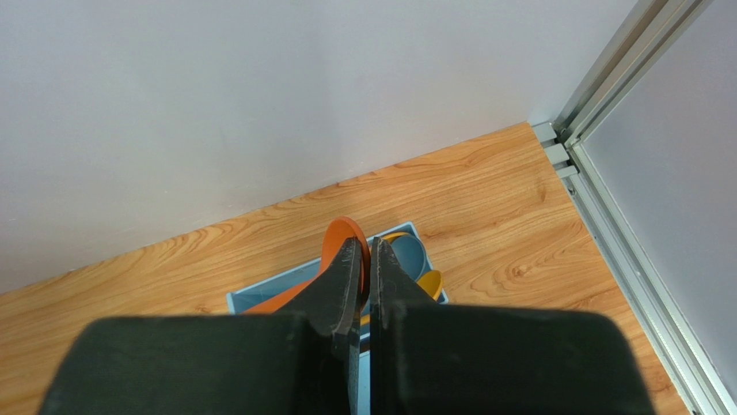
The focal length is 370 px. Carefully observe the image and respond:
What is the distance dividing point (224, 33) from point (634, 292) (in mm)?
425

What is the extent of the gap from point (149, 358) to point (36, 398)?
1.592ft

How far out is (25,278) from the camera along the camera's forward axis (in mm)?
391

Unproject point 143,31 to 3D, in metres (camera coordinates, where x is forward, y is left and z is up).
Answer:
(0.184, 0.110, 0.087)

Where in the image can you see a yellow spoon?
(430, 282)

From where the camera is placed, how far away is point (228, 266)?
0.394 metres

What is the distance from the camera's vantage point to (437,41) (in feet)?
0.829

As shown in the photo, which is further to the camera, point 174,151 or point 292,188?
point 292,188

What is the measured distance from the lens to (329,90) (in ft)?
0.875

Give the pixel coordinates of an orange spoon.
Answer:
[339,242]

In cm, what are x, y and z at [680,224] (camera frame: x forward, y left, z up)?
(34.2, -29.5, -1.7)

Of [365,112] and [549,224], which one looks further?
[549,224]

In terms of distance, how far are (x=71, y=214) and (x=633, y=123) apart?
520 mm

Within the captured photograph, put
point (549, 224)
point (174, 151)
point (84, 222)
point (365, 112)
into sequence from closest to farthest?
point (174, 151), point (365, 112), point (84, 222), point (549, 224)

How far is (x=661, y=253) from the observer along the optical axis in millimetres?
376

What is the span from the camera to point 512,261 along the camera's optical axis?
369 mm

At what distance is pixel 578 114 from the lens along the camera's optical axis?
401 mm

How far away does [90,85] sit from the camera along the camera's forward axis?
0.202 metres

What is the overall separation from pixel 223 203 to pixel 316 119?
14.9cm

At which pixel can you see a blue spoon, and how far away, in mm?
[408,252], 307 mm
